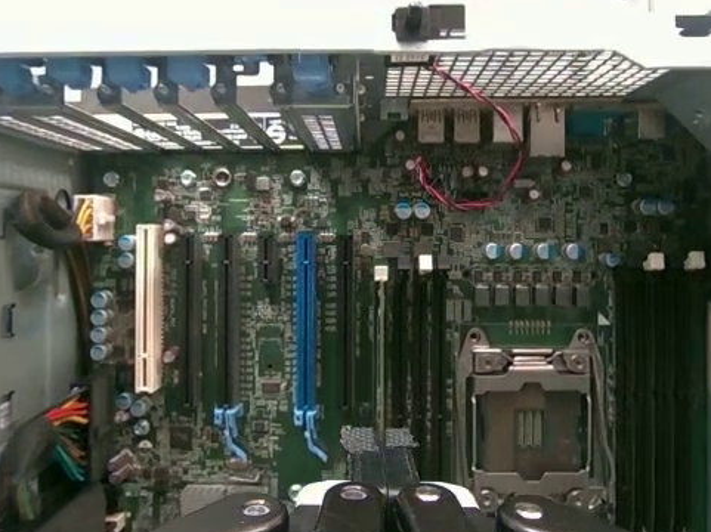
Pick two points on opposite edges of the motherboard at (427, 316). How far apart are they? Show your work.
Physical size ≈ 27.4 cm
Edge pixels: (92, 336), (613, 306)
Size in pixels = √((613 − 92)² + (336 − 306)²) = 522 px
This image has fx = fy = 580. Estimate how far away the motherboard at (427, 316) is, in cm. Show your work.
Depth = focal length × physical size / size in pixels = 580 × 27.4 / 522 = 30.4 cm
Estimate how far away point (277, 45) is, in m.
0.160
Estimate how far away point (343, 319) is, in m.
0.304
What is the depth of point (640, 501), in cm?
29.8
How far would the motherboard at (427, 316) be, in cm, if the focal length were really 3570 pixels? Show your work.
Depth = focal length × physical size / size in pixels = 3570 × 27.4 / 522 = 187.4 cm
